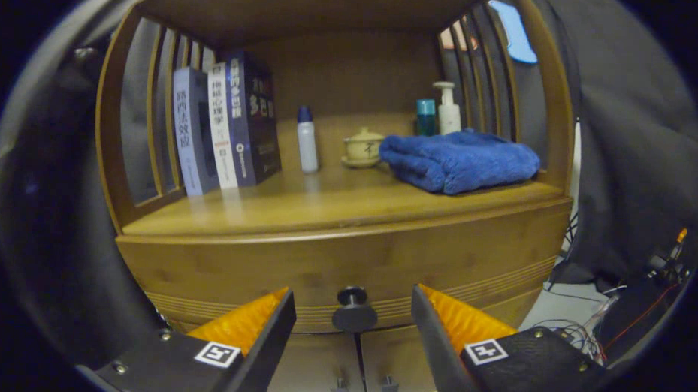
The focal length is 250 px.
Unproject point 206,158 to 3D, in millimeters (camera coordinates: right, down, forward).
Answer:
(-242, -74, 363)

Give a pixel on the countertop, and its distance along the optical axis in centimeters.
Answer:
(320, 208), 24.2 centimeters

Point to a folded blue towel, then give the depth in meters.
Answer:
(460, 158), 0.227 meters

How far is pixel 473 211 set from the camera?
8.33 inches

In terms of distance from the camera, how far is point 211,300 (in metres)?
0.207

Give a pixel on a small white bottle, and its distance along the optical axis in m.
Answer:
[308, 139], 0.420 m

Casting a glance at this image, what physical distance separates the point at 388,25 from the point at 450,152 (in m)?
0.430

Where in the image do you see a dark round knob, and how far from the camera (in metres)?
(353, 309), 0.169 metres

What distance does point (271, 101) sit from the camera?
1.540ft

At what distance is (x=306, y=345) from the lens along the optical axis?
220 millimetres

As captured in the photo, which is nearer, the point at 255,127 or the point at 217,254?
the point at 217,254

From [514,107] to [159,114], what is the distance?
540mm

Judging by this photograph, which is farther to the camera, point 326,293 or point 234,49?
point 234,49

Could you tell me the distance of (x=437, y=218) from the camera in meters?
0.207

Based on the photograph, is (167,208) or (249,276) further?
(167,208)

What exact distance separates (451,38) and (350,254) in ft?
1.764

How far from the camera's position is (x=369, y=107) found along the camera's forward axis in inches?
19.85

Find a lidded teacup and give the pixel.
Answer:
[364, 146]

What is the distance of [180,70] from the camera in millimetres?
285

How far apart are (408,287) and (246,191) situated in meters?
0.277

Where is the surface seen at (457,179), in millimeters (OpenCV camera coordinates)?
(105, -18, 224)

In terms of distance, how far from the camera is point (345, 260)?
19.8cm
